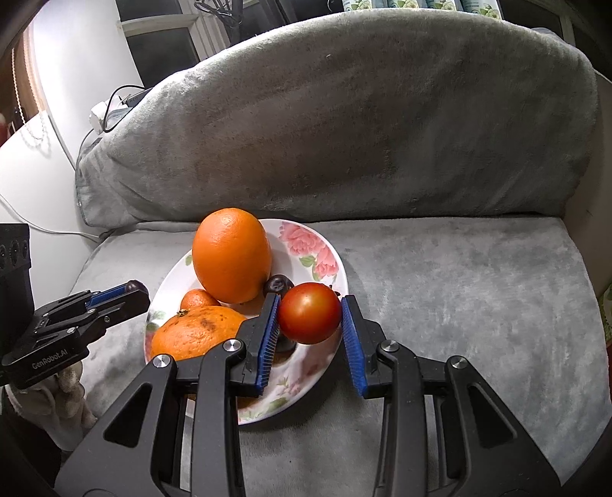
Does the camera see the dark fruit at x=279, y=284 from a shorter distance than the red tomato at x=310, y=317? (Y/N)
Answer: N
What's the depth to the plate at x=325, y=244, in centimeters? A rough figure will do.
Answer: 18 centimeters
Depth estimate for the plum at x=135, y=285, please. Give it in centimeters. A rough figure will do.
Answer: 15 centimeters
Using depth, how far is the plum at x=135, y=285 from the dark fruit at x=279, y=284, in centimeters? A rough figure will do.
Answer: 12 centimeters
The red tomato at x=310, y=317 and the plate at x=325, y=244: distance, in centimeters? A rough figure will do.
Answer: 8 centimeters
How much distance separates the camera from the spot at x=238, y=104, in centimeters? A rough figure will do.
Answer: 17 centimeters
